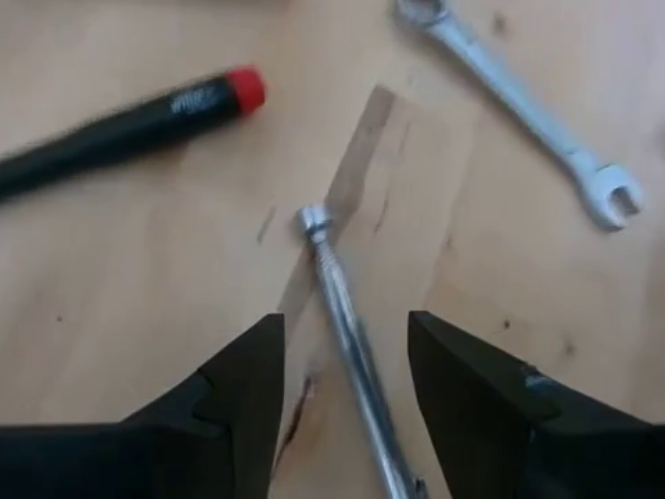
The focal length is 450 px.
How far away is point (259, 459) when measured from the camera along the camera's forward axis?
90 millimetres

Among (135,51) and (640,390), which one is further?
(640,390)

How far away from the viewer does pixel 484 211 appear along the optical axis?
0.552 feet

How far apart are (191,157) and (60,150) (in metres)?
0.037

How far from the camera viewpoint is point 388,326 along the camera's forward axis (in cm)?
14.5

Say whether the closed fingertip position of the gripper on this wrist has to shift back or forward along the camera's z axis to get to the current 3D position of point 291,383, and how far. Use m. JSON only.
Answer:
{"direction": "forward", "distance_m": 0.021}

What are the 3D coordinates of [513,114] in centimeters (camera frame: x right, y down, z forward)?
(7.2, -5.4, 18.4)

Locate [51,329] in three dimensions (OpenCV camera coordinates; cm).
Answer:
(-7.5, 2.1, 11.3)

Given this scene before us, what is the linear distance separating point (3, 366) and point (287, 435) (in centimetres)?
7.8

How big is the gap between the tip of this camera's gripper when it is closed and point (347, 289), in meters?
0.031

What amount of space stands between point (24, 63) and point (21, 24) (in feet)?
0.044

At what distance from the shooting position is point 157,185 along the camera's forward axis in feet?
0.430

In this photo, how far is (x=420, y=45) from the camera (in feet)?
0.581

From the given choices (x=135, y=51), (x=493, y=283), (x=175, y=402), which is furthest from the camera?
(x=493, y=283)

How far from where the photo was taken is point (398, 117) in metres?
0.165

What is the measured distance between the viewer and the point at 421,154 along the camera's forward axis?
0.165 metres

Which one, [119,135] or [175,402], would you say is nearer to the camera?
[175,402]

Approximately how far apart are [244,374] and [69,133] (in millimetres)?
92

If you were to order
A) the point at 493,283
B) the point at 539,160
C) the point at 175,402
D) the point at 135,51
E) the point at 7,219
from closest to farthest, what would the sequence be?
1. the point at 175,402
2. the point at 7,219
3. the point at 135,51
4. the point at 493,283
5. the point at 539,160

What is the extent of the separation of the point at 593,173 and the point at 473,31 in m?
0.076

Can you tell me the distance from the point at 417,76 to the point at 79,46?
0.118 metres

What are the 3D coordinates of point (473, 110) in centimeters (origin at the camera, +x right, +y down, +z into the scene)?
(5.4, -5.4, 17.8)

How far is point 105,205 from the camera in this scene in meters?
0.125

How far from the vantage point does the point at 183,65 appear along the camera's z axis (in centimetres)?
14.3

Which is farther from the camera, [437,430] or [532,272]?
[532,272]

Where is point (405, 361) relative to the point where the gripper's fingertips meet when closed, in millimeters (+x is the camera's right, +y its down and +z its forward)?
(20, 16, 35)

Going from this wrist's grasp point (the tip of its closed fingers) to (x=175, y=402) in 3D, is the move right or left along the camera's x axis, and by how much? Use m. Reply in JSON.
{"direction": "left", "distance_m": 0.024}
